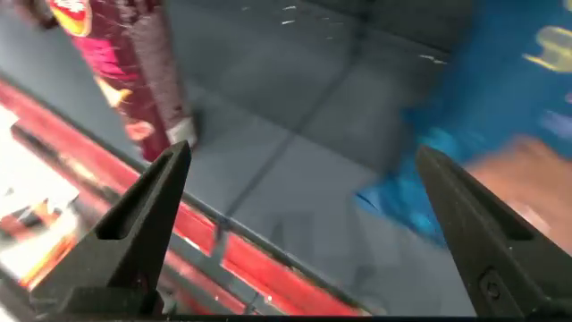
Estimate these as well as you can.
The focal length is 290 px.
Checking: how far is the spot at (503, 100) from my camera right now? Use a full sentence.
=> The spot at (503, 100) has a depth from the camera of 180 millimetres.
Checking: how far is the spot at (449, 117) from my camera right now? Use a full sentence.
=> The spot at (449, 117) has a depth from the camera of 206 millimetres.
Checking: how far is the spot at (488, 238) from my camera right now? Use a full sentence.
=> The spot at (488, 238) has a depth from the camera of 77 millimetres.
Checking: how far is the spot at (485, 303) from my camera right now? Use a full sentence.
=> The spot at (485, 303) has a depth from the camera of 80 millimetres.
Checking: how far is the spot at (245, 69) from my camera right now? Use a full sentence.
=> The spot at (245, 69) has a depth from the camera of 401 millimetres.
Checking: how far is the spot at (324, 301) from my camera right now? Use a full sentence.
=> The spot at (324, 301) has a depth from the camera of 241 millimetres.
